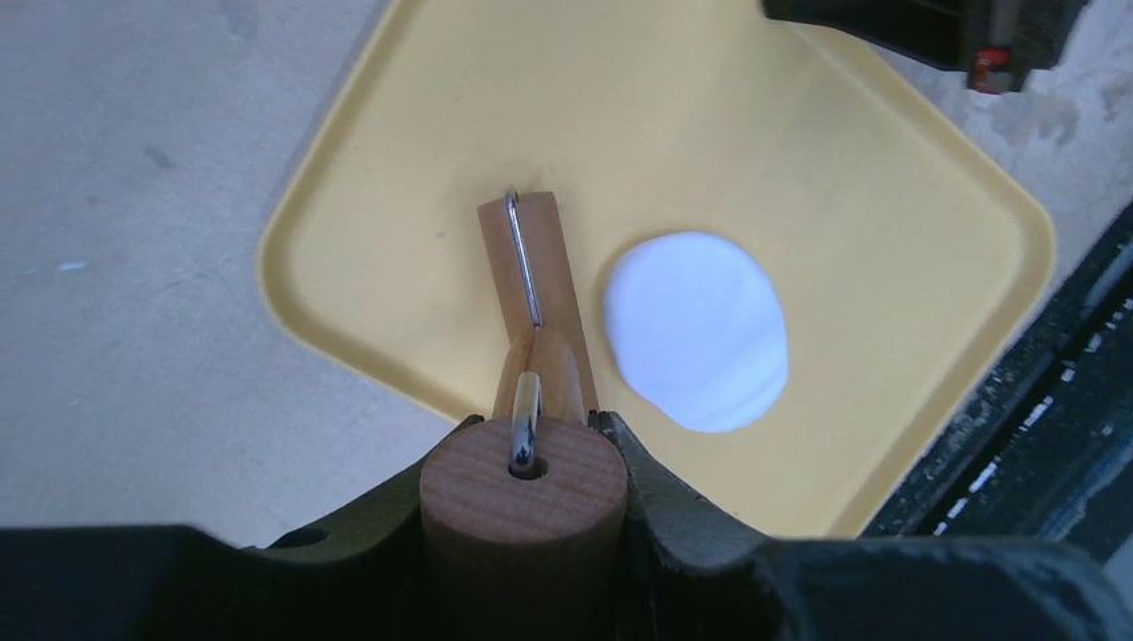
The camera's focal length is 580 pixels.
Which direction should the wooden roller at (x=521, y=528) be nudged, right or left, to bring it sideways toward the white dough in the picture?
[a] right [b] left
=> a
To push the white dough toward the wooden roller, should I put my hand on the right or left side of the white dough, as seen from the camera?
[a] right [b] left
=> a
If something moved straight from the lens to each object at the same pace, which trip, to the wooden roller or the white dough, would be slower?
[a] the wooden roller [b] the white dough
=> b
